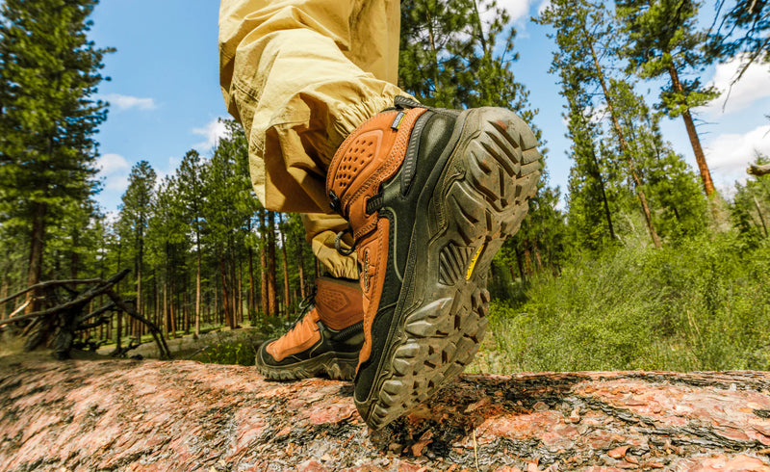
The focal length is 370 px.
The length of the boot outsole at (454,261) is what (centimeters)?
30.0

camera to the boot ankle cuff at (339,302) distance pls
Use centimeters.
48.5

How far does the boot ankle cuff at (339,302) sit from the boot outsole at (454,261) (centimeters)?
21.4

Tell me the distance from the viewpoint to the hiking boot at (427,239). Use centimeters.
33.2

Estimate the actual length of the hiking boot at (427,239). Use centimeters.
28.2

